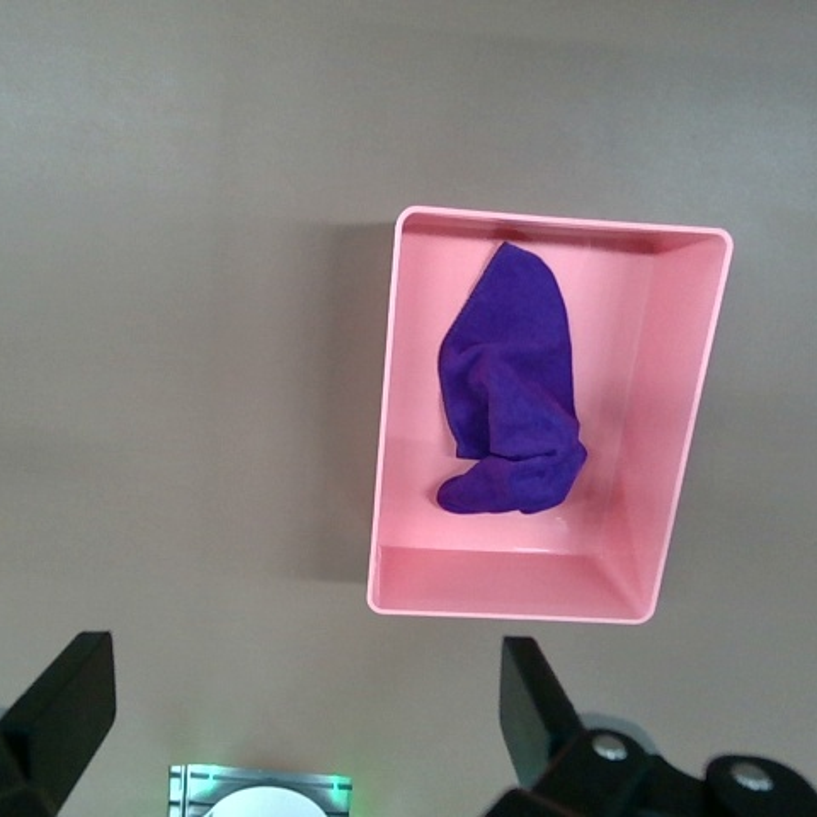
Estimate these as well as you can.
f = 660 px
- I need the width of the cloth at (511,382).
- 11.7 centimetres
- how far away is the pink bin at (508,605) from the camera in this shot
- 55.6 centimetres
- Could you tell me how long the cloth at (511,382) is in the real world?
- 22.4 centimetres
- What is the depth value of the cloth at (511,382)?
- 55.1 centimetres
